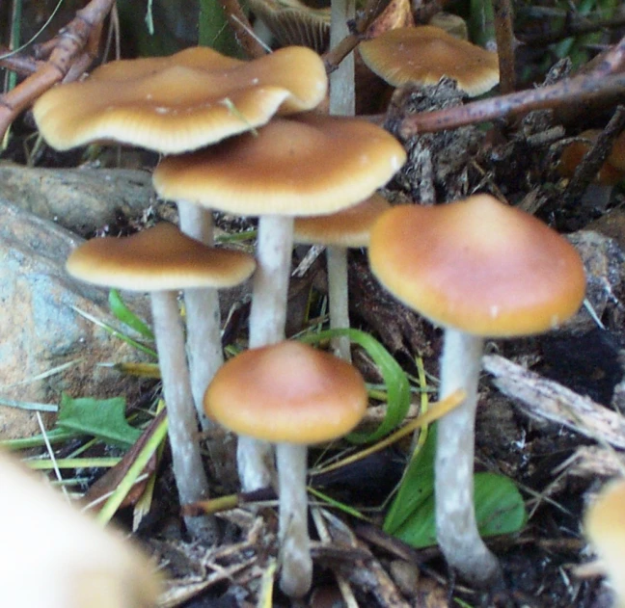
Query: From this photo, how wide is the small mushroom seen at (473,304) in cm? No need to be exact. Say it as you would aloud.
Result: three centimetres
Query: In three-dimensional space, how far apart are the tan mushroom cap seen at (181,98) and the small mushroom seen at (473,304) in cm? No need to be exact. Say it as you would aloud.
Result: six centimetres
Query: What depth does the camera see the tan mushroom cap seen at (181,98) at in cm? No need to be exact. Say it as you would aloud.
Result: seventeen centimetres
